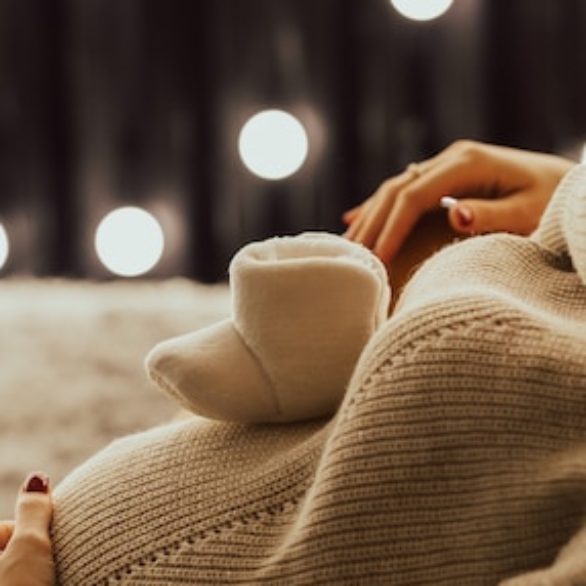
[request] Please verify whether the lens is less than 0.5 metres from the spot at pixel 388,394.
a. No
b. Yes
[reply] a.
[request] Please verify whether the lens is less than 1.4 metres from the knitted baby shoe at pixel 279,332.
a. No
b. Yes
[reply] b.
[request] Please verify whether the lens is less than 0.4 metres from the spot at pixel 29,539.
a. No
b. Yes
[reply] a.
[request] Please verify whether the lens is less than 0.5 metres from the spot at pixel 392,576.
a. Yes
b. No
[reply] b.
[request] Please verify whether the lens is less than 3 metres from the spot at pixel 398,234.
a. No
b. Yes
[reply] b.
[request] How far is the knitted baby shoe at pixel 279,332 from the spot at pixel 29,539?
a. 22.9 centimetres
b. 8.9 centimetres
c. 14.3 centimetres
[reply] c.
